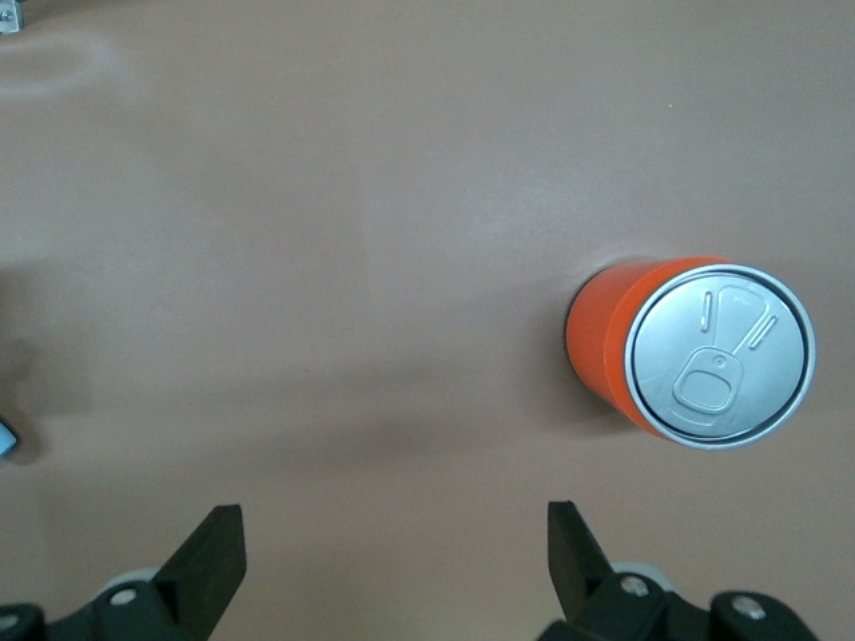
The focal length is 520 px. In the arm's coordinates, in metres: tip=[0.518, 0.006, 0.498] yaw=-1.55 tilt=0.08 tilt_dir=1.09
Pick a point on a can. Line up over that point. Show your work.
Can: pixel (695, 355)
Going straight down, the gripper lands at: (447, 339)
Error right in the picture ~ 0.225 m
Error up in the picture ~ 0.006 m, after correcting for the viewing angle (in raw pixels, the point is below the landing spot)
Picture right, in the arm's axes = (cos(yaw), sin(yaw)) = (cos(-1.55), sin(-1.55)) = (0.021, -1.000)
Picture up, in the arm's axes = (-sin(yaw), cos(yaw)) = (1.000, 0.021)
Move = error right * picture right + error up * picture up = 0.225 * (0.021, -1.000) + 0.006 * (1.000, 0.021) = (0.011, -0.225) m
Goal = tip + move = (0.518, 0.006) + (0.011, -0.225) = (0.529, -0.219) m
Distance to move = sqrt(0.011**2 + (-0.225)**2) = 0.225 m
Lined up before moving (within 0.02 m)? 0.225 >= 0.02, so no
